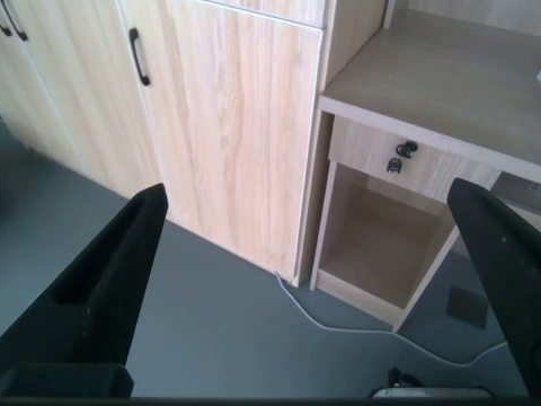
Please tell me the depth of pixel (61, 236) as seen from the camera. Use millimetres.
I'd estimate 1154 millimetres.

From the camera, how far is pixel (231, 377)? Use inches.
35.3 inches from the camera.

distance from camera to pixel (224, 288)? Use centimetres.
Close to 104.5 centimetres.

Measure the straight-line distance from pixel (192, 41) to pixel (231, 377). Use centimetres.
Just about 74.8 centimetres.

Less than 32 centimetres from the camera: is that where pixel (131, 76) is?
No

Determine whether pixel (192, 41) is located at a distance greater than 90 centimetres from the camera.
No

